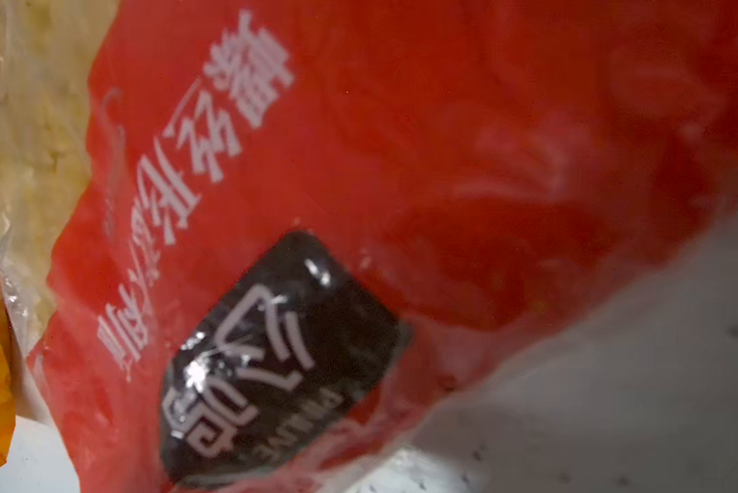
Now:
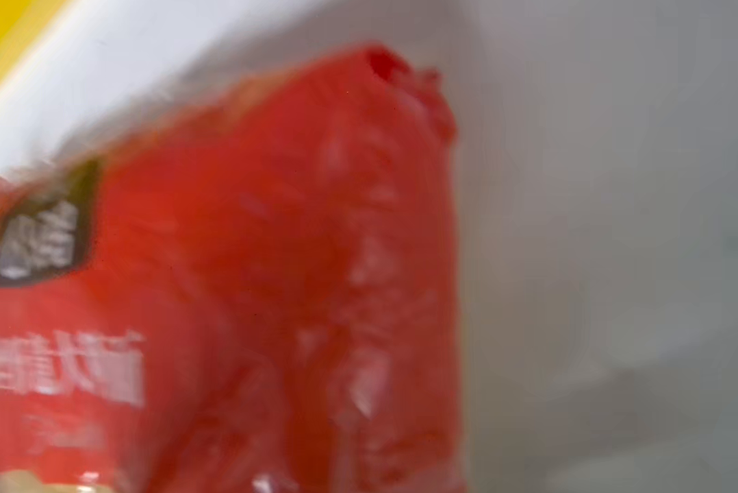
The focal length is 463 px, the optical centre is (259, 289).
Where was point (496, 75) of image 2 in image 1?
out of view
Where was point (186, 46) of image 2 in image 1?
out of view
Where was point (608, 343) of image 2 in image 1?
out of view
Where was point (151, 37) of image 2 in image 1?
out of view
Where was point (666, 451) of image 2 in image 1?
out of view
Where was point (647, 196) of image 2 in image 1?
out of view
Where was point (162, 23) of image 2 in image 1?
out of view
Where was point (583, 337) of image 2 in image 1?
out of view
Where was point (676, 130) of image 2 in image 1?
out of view
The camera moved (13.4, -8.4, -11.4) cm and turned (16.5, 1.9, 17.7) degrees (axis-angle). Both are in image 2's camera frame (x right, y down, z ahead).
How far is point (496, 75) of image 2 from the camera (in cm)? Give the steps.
Match in image 1: out of view, so can't triangulate
Estimated depth ≈ 9.2 cm
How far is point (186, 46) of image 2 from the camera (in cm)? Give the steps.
Match in image 1: out of view, so can't triangulate
Estimated depth ≈ 13.5 cm
